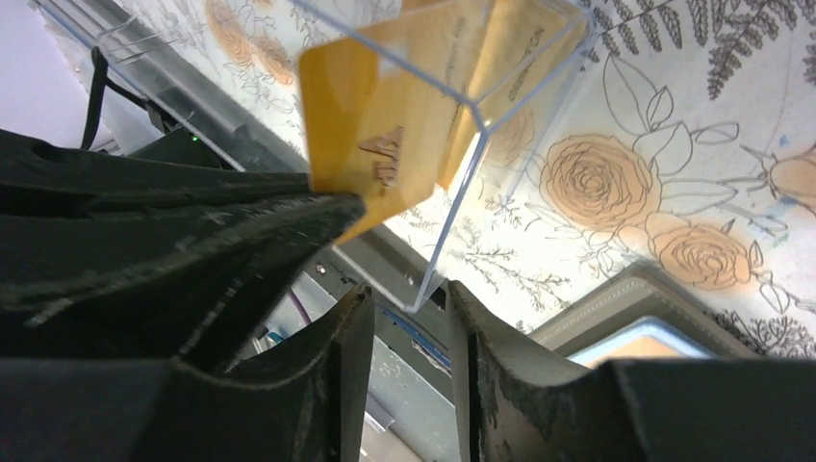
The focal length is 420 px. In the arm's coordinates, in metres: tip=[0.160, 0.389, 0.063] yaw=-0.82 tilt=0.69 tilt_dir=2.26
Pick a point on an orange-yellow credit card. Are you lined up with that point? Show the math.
Orange-yellow credit card: pixel (378, 115)
Spot straight below the gripper: (497, 198)
Offset right in the picture ≈ -0.019 m
Offset up in the picture ≈ 0.057 m
Picture right, in the arm's axes = (cos(yaw), sin(yaw)) = (cos(-0.82), sin(-0.82)) = (0.682, -0.731)
Picture up, in the arm's axes = (-sin(yaw), cos(yaw)) = (0.731, 0.682)
Move = offset right * picture right + offset up * picture up = -0.019 * (0.682, -0.731) + 0.057 * (0.731, 0.682) = (0.029, 0.053) m
Goal = tip + move = (0.160, 0.389) + (0.029, 0.053) = (0.189, 0.442) m
Length of the move = sqrt(0.029^2 + 0.053^2) = 0.060 m
Lined up (within 0.02 m)? 0.060 >= 0.02, so no
